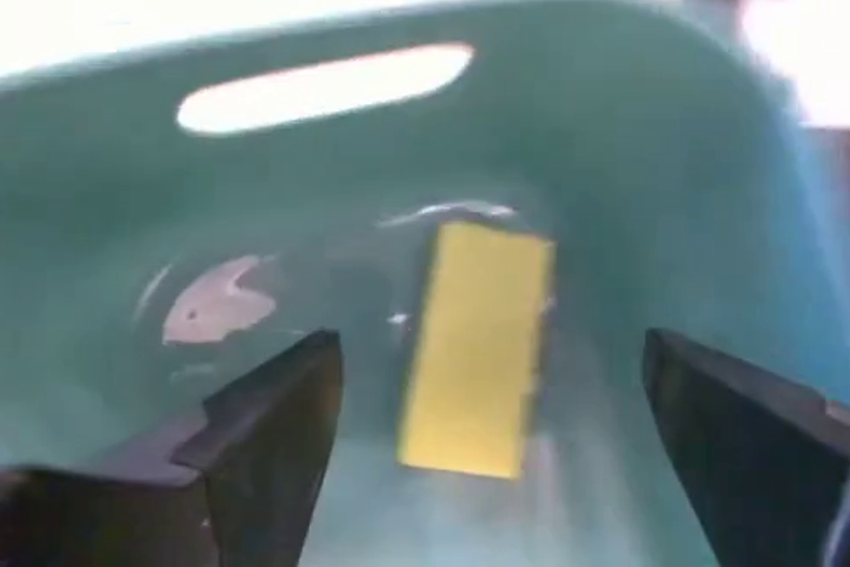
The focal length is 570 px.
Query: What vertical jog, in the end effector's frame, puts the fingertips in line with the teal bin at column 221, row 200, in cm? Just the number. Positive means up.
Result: 1.9
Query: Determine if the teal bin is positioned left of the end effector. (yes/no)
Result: yes
